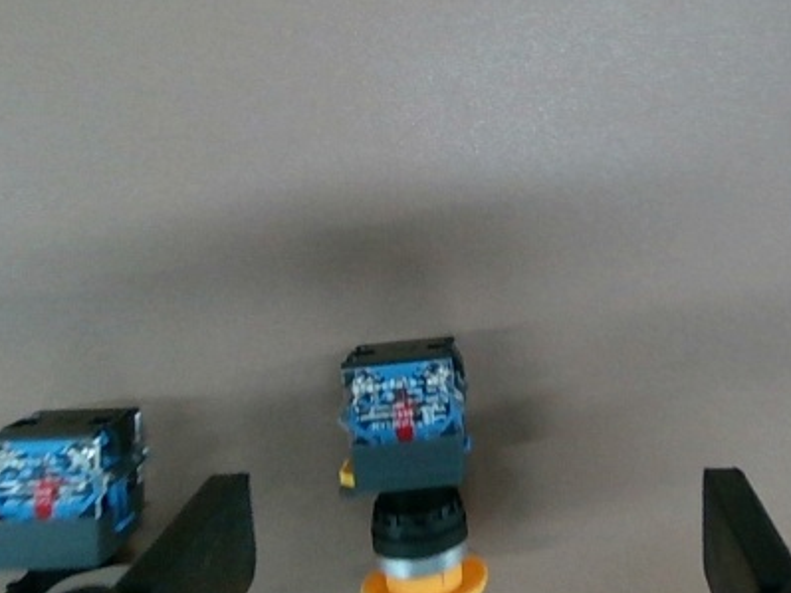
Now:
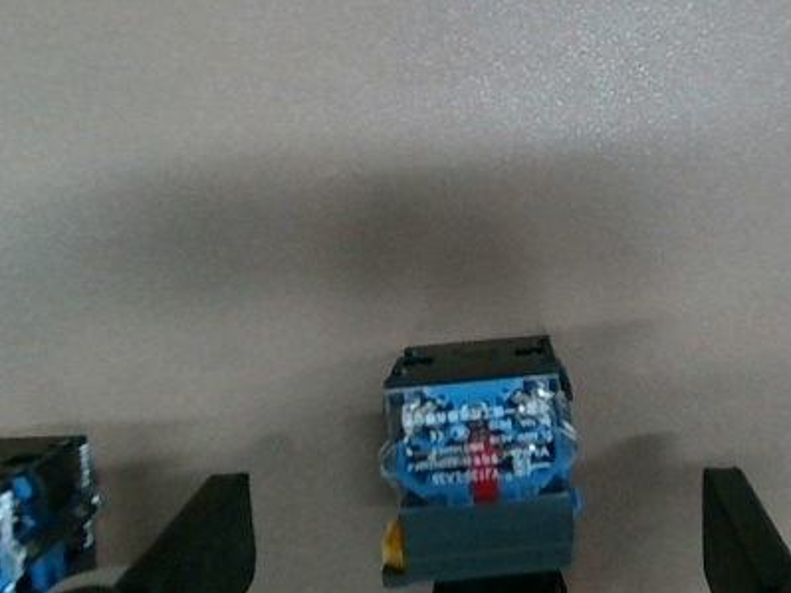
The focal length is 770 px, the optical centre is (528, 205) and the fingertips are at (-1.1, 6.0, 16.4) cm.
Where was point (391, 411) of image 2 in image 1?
[345, 383]
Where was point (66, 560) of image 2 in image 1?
[127, 489]
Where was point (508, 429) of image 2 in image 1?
[419, 394]
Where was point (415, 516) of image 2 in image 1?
[361, 451]
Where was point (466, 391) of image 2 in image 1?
[393, 370]
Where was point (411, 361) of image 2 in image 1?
[359, 353]
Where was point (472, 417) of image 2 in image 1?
[397, 386]
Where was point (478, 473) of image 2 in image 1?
[400, 422]
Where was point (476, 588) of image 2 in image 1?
[402, 497]
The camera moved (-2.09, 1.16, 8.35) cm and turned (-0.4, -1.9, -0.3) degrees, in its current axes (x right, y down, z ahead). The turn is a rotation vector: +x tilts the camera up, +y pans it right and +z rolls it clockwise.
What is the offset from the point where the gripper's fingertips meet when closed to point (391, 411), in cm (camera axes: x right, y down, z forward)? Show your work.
Same point in image 1: (345, 383)
Lens distortion: small
With the camera's turn undone = (345, 383) rotated by (0.4, 1.9, 0.3) degrees = (371, 375)
Disparity in y = 375 - 411 = -36 px
Pixels from centre = 375 - 205 = 170 px
Depth = (focal length * move down - pixels from centre * move ahead) / disparity = (770 * 1.16 - 170 * 8.35) / (-36) = (893.2 - 1419.5) / (-36) = -526.3 / (-36) = 14.6 cm
Right of the camera = (x - centre x) * depth / focal length = (391 - 528) * 14.6 / 770 = -2.6 cm
Down from the camera = (y - centre y) * depth / focal length = (411 - 205) * 14.6 / 770 = 3.9 cm
From the fingertips = (right, down, depth) - fingertips = (-2.6, 3.9, 14.6) - (-1.1, 6.0, 16.4) = (-1.5, -2.1, -1.8) cm
Would the fingertips close on that exact spot? no
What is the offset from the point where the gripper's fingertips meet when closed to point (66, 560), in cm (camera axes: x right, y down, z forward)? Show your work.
Same point in image 1: (127, 489)
Lens distortion: small
With the camera's turn undone = (127, 489) rotated by (0.4, 1.9, 0.3) degrees = (158, 476)
Disparity in x = 158 - 66 = 92 px
Pixels from centre = 158 - 528 = -370 px
Depth = (focal length * move right - pixels from centre * move ahead) / disparity = (770 * (-2.09) - (-370) * 8.35) / 92 = (-1609.3 - (-3089.5)) / 92 = 1480.2 / 92 = 16.1 cm
Right of the camera ≈ -9.8 cm
Down from the camera ≈ 7.5 cm
From the fingertips = (right, down, depth) - fingertips = (-9.8, 7.5, 16.1) - (-1.1, 6.0, 16.4) = (-8.7, 1.5, -0.3) cm
Would the fingertips close on that exact spot? no
